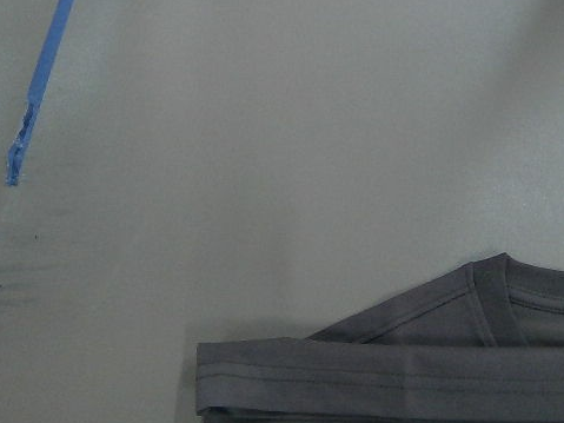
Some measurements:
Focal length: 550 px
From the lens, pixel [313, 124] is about 0.338 m away.
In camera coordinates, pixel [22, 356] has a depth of 0.293 m.
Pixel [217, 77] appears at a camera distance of 0.349 m.
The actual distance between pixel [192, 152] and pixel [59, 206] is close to 0.081 m.
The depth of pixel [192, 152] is 0.331 m.
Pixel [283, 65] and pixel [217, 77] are 0.043 m apart.
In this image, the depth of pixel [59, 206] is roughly 0.320 m.
